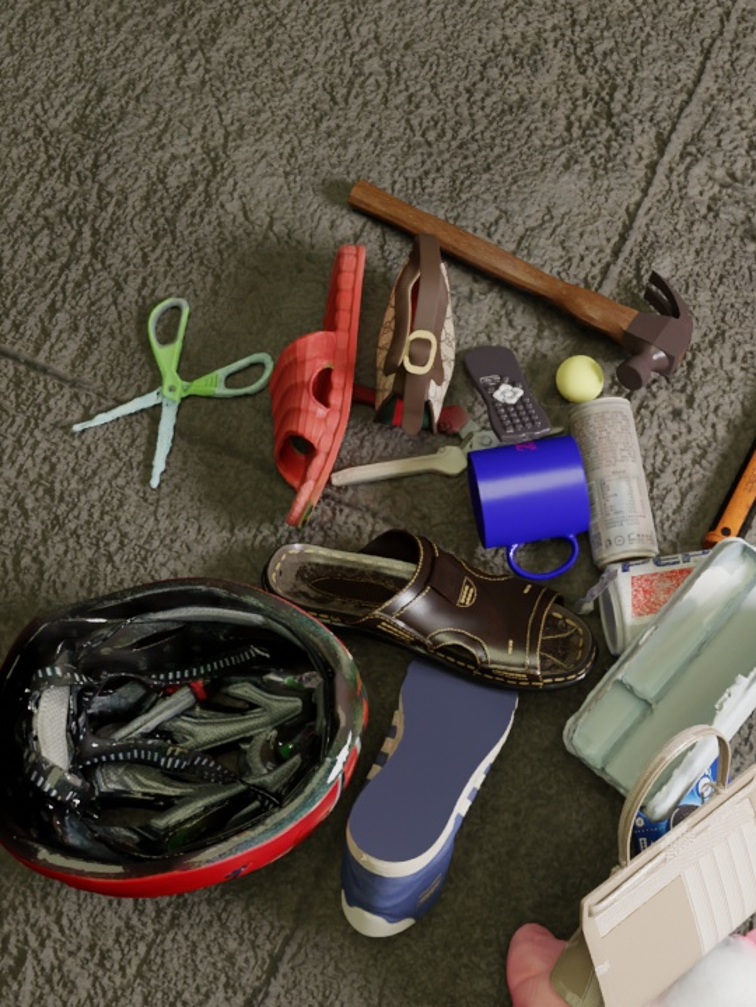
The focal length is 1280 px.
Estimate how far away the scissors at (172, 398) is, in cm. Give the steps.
Opposite edges: (248, 355), (157, 487)
Actual span across the view ≈ 13.3 cm
Apparent span = √((248 − 157)² + (487 − 355)²) = 160 px
Depth = focal length × actual span ÷ apparent span = 1280 × 13.3 ÷ 160 = 106.4 cm
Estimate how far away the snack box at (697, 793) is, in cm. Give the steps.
Opposite edges: (617, 831), (730, 746)
Actual span across the view ≈ 11.0 cm
Apparent span = √((730 − 617)² + (831 − 746)²) = 141 px
Depth = focal length × actual span ÷ apparent span = 1280 × 11.0 ÷ 141 = 99.9 cm
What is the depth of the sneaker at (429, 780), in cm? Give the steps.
Opposite edges: (465, 678), (363, 935)
Actual span across the view ≈ 20.7 cm
Apparent span = √((465 − 363)² + (935 − 678)²) = 277 px
Depth = focal length × actual span ÷ apparent span = 1280 × 20.7 ÷ 277 = 95.7 cm
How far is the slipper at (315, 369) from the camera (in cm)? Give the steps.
Opposite edges: (339, 248), (315, 504)
Actual span across the view ≈ 20.7 cm
Apparent span = √((339 − 315)² + (504 − 248)²) = 257 px
Depth = focal length × actual span ÷ apparent span = 1280 × 20.7 ÷ 257 = 103.1 cm
